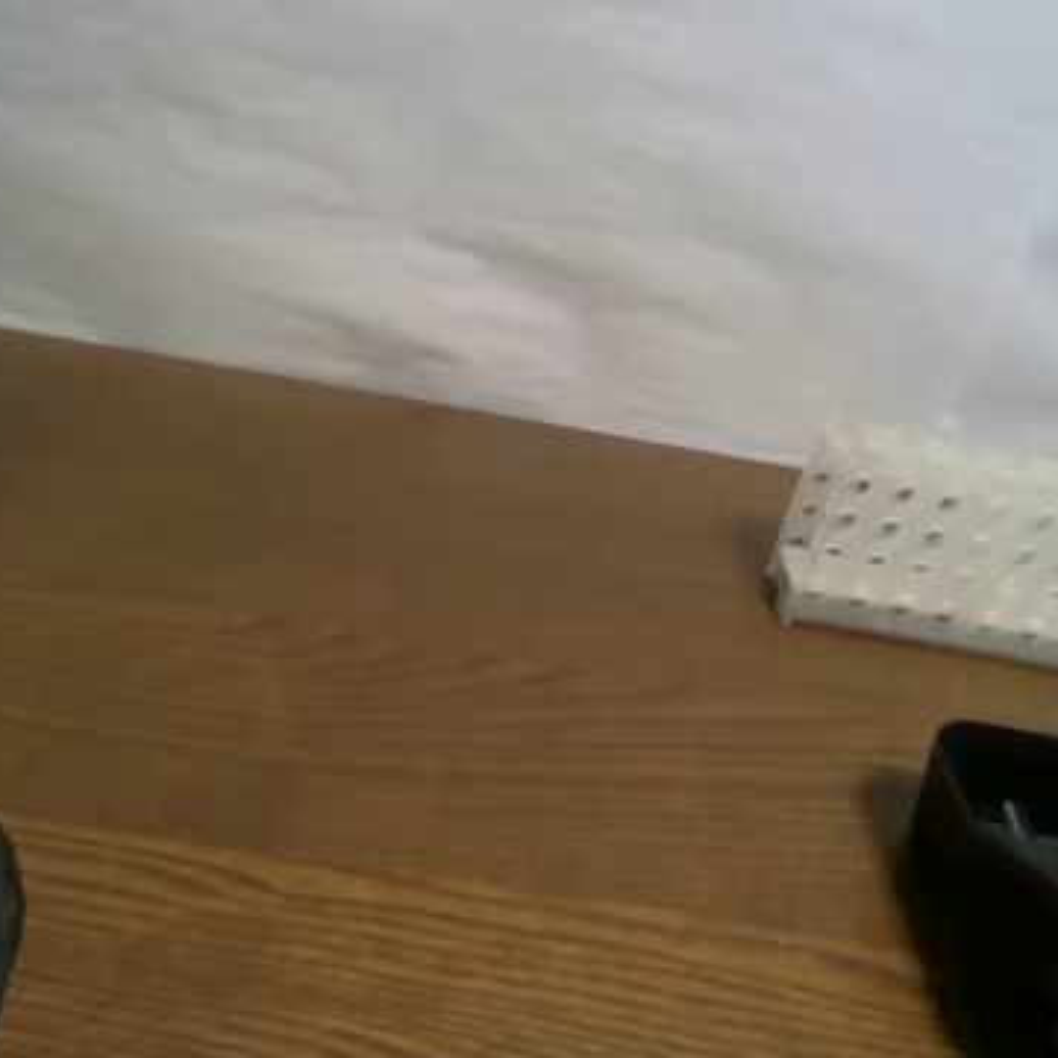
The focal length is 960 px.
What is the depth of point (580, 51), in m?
0.533
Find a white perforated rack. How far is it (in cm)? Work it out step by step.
Location: (962, 545)
Opposite edges: (975, 651), (1012, 455)
Apparent size = √((1012 - 975)² + (651 - 455)²) = 199 px
True size ≈ 10.1 cm
Distance from the camera = focal length · true size / apparent size = 960 · 10.1 / 199 = 48.7 cm
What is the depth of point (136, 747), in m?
0.339
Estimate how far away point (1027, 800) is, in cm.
35.1
